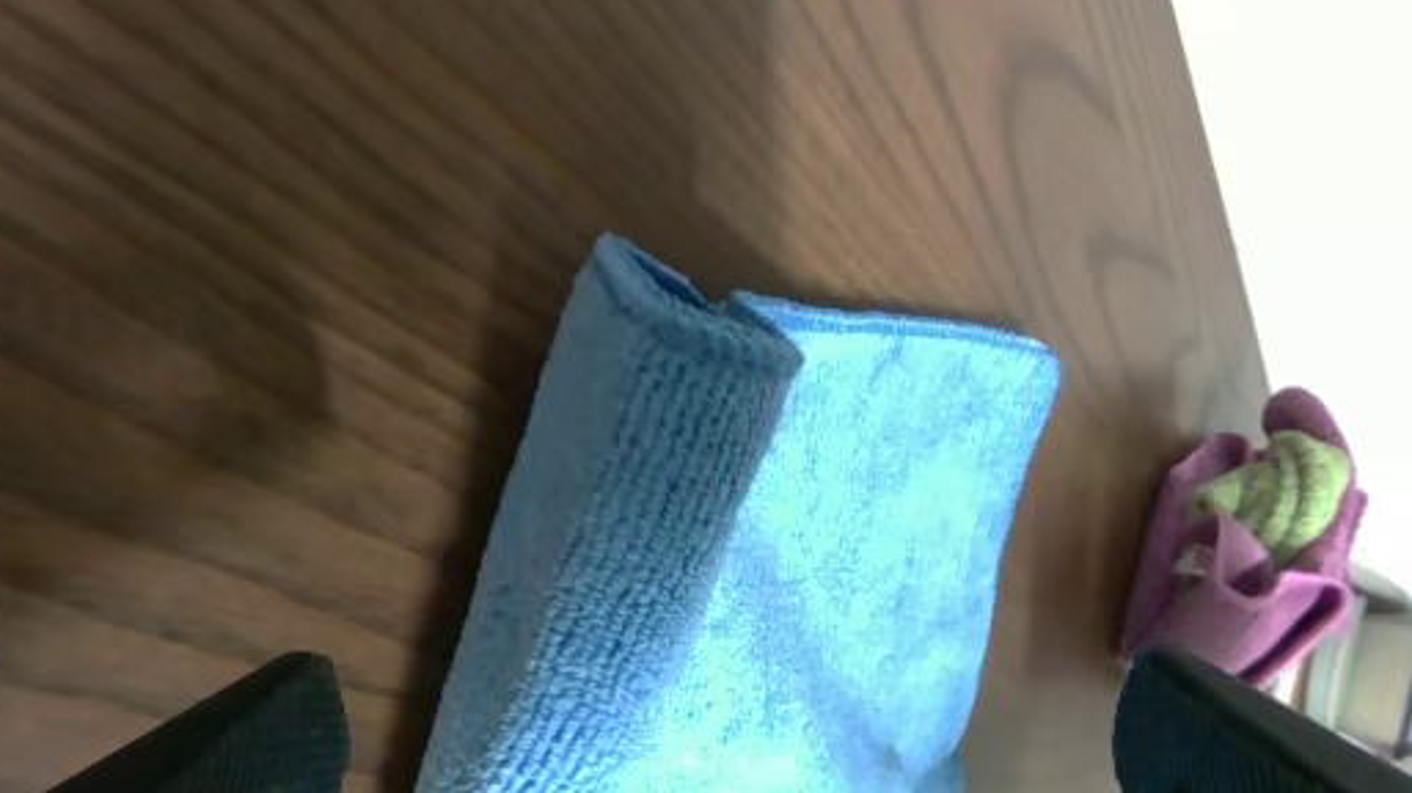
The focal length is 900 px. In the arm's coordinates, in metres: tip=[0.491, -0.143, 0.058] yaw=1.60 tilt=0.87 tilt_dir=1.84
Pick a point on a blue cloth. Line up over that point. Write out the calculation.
Blue cloth: pixel (711, 689)
Spot straight below the gripper: (378, 512)
Gap right in the picture: about 0.065 m
Gap up in the picture: about -0.060 m
Picture right, in the arm's axes = (cos(yaw), sin(yaw)) = (cos(1.60), sin(1.60)) = (-0.029, 1.000)
Picture up, in the arm's axes = (-sin(yaw), cos(yaw)) = (-1.000, -0.029)
Move = gap right * picture right + gap up * picture up = 0.065 * (-0.029, 1.000) + (-0.060) * (-1.000, -0.029) = (0.058, 0.067) m
New position = tip + move = (0.491, -0.143) + (0.058, 0.067) = (0.549, -0.076) m
Distance to move = sqrt(0.058^2 + 0.067^2) = 0.089 m
Lined up already (within 0.02 m)? 0.089 >= 0.02, so no
